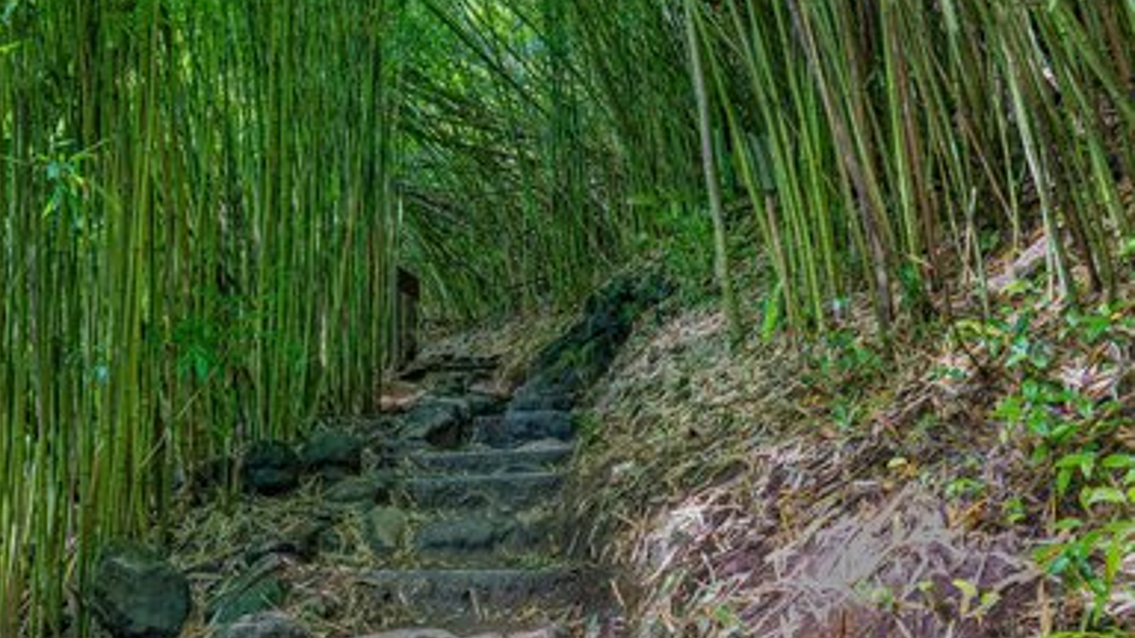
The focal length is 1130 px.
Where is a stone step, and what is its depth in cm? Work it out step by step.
Pixel: (471, 589)
Endpoints: (359, 580), (568, 589)
Size in pixels = √((568 - 359)² + (589 - 580)²) = 209 px
Real size ≈ 88.4 cm
Depth = focal length · real size / size in pixels = 1130 · 88.4 / 209 = 478.0 cm
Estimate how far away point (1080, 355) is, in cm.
331.3
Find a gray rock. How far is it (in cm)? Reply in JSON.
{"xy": [137, 595], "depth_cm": 457.2}
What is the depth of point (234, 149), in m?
6.10
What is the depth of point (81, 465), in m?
4.66
